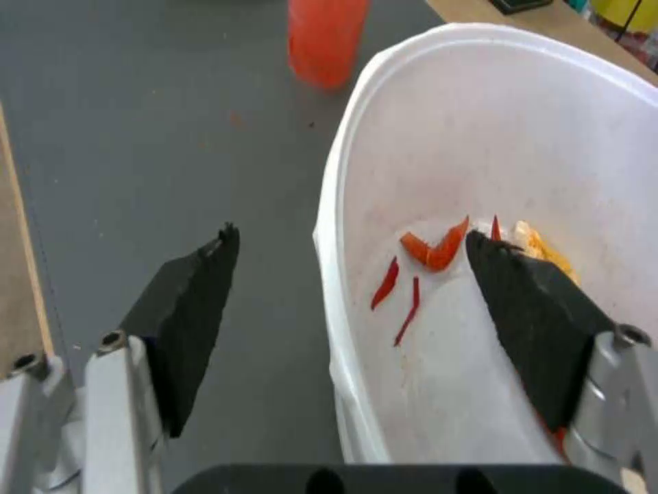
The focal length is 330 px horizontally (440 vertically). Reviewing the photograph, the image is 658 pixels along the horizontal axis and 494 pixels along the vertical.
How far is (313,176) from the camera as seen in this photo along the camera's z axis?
23.6cm

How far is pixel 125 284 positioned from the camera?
0.183 m

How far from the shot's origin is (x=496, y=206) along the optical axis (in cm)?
22.2

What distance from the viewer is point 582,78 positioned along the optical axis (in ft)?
0.582

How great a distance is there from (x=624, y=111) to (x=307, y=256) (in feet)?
0.607

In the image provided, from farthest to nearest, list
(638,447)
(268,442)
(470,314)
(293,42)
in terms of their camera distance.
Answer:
(293,42), (470,314), (268,442), (638,447)

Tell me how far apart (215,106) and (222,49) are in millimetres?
52

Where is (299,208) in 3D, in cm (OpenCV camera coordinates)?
(-2.0, -1.9, 22.4)

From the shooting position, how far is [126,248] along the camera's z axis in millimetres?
192

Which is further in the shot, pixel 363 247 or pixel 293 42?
pixel 293 42

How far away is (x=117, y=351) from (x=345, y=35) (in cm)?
22.8

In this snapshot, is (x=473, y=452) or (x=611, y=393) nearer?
(x=611, y=393)

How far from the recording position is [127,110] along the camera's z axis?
232 mm

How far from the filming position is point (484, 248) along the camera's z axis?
12.7 cm

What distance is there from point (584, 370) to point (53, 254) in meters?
0.240

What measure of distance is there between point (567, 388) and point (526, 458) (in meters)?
0.113

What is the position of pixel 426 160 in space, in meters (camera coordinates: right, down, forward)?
(0.058, -0.038, 0.196)

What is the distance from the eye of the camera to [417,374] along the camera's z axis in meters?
0.185

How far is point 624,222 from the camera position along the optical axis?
7.50 inches

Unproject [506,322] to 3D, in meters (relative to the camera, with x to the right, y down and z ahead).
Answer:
(0.061, 0.020, 0.113)

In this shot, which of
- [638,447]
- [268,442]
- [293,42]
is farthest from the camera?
[293,42]

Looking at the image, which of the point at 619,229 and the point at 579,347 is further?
the point at 619,229

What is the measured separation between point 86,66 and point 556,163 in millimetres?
325
